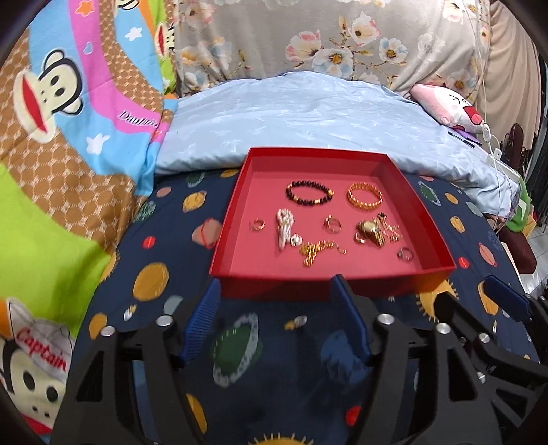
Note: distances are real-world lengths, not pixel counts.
Question: Between pixel (205, 236) and pixel (127, 216), what's the distance?
Answer: 15.1 cm

Question: Between pixel (265, 257) and pixel (239, 144), what's the distance?
Answer: 23.0 cm

Question: Between pixel (212, 359) and pixel (279, 219), what's the distance?
Answer: 17.9 cm

Question: Pixel (201, 214) closer than 70 cm to the lens?
Answer: yes

Question: Tell which is farther away: pixel (279, 219) or pixel (239, 144).
Answer: pixel (239, 144)

